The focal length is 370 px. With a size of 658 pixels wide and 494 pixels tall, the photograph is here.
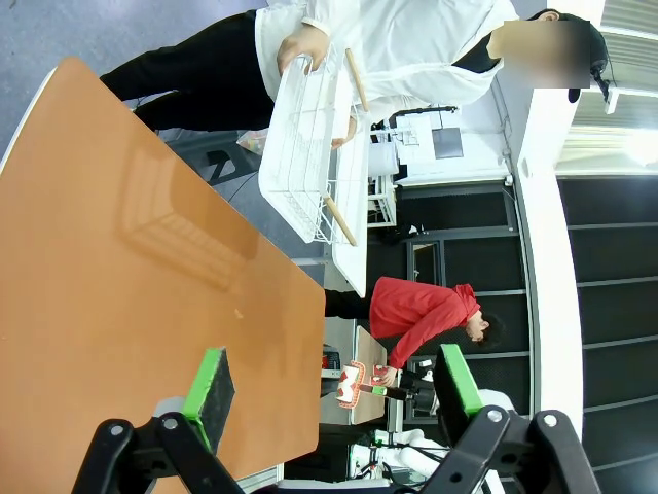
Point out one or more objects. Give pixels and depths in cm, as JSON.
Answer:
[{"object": "roller", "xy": [355, 384], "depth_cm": 101.6}, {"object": "table", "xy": [104, 258], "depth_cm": 44.3}]

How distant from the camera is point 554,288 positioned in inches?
138.66

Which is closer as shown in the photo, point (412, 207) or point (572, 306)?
point (572, 306)

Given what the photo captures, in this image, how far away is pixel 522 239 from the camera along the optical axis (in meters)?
3.933

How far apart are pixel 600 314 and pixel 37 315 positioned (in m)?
4.475

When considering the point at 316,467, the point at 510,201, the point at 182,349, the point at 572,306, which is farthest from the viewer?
the point at 510,201

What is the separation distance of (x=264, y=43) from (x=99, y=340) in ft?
2.418

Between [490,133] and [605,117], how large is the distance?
1.478 metres

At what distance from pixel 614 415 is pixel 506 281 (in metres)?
2.046

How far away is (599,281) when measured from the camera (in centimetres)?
337.9

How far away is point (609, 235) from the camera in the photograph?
3479mm

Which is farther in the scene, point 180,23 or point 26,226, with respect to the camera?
point 180,23

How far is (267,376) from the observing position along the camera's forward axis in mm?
884

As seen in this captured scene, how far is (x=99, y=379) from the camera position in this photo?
41.0 centimetres

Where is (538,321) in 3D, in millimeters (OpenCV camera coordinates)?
(2238, 737, 3510)

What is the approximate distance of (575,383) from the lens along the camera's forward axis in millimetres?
3136

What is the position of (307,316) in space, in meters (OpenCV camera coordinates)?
(-0.067, 0.204, 1.180)

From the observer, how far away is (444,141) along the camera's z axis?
355.1 cm
